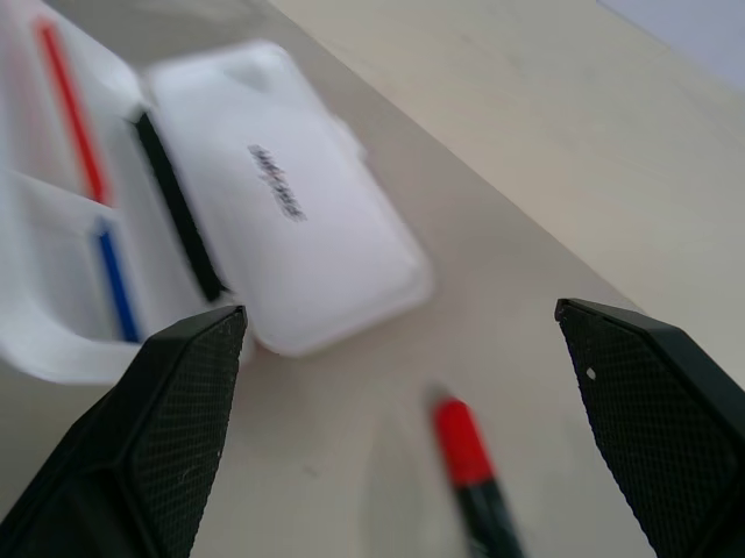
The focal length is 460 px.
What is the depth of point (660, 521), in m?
0.067
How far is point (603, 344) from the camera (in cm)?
8.2
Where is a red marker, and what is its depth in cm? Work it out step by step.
Position in the image: (492, 535)
Opposite edges: (455, 488), (494, 475)
Size in pixels = √((494 − 455)² + (488 − 475)²) = 41 px
Real size ≈ 1.8 cm
Depth = focal length × real size ÷ size in pixels = 460 × 1.8 ÷ 41 = 20.2 cm
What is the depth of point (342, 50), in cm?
36.4
